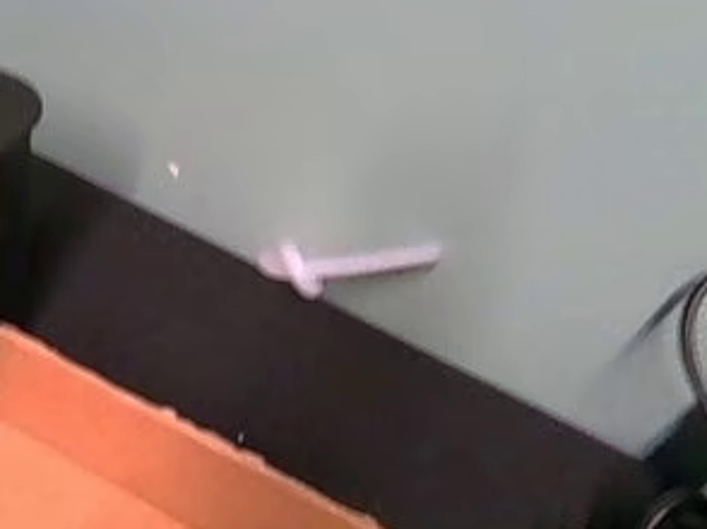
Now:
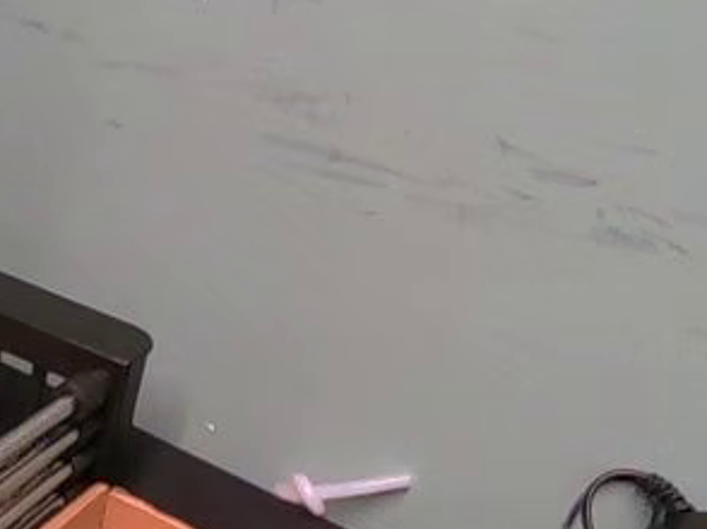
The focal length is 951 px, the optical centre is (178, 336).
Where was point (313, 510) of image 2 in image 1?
[305, 292]
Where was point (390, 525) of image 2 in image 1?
[408, 308]
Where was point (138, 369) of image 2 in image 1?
[18, 151]
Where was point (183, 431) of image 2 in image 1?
[138, 177]
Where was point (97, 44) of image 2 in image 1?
out of view
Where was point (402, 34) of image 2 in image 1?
out of view
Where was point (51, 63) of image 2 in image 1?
out of view
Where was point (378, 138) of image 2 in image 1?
out of view
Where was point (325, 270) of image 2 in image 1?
out of view
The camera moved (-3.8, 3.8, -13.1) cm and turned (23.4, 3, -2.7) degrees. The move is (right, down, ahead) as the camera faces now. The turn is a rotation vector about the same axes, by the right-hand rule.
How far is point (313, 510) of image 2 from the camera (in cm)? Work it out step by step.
Match in image 1: (305, 292)
Lens distortion: small
With the camera's turn undone = (305, 292) rotated by (-23.4, -3, 2.7) degrees = (253, 701)
Disparity in y = 701 − 510 = 191 px
Pixels from centre = 701 − 336 = 365 px
Depth = (focal length × move down − pixels from centre × move ahead) / disparity = (951 × 3.8 − 365 × (-13.1)) / 191 = (3613.8 − (-4781.5)) / 191 = 8395.3 / 191 = 44.0 cm
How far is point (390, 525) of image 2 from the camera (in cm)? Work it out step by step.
Match in image 1: (408, 308)
Lens distortion: small
With the camera's turn undone = (408, 308) rotated by (-23.4, -3, 2.7) degrees = (362, 723)
Disparity in y = 723 − 525 = 198 px
Pixels from centre = 723 − 336 = 387 px
Depth = (focal length × move down − pixels from centre × move ahead) / disparity = (951 × 3.8 − 387 × (-13.1)) / 198 = (3613.8 − (-5069.7)) / 198 = 8683.5 / 198 = 43.9 cm
